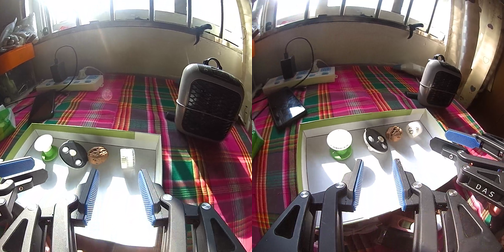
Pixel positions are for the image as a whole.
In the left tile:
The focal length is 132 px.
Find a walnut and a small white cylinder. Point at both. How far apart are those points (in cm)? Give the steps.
Walnut: pixel (97, 154), depth ≈ 18.1 cm
Small white cylinder: pixel (127, 158), depth ≈ 17.4 cm
Offset across the image ≈ 4.1 cm
Depth offset = 18.1 − 17.4 = 0.7 cm
Total distance = √(offset across the image² + depth offset²) = √(4.1² + 0.7²) = 4.2 cm
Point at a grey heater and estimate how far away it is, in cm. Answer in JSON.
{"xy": [209, 103], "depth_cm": 16.4}
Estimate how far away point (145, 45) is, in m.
0.375
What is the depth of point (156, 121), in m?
0.260
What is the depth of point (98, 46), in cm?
40.5
